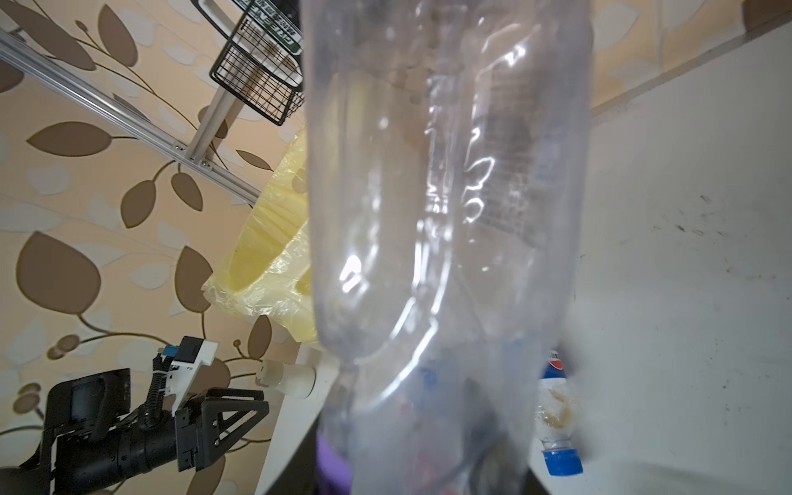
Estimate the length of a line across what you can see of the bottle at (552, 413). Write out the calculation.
Physical size ≈ 4.1 cm
Edges: (535, 416), (574, 411)
Size in the image = √((574 − 535)² + (416 − 411)²) = 39 px
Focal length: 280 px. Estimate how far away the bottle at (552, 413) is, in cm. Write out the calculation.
Depth = focal length × physical size / size in the image = 280 × 4.1 / 39 = 29.4 cm
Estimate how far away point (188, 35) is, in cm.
46.3
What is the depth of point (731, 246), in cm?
26.3
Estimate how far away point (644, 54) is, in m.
0.384
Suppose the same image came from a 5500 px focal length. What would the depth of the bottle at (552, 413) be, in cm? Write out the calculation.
Depth = focal length × physical size / size in the image = 5500 × 4.1 / 39 = 578.2 cm
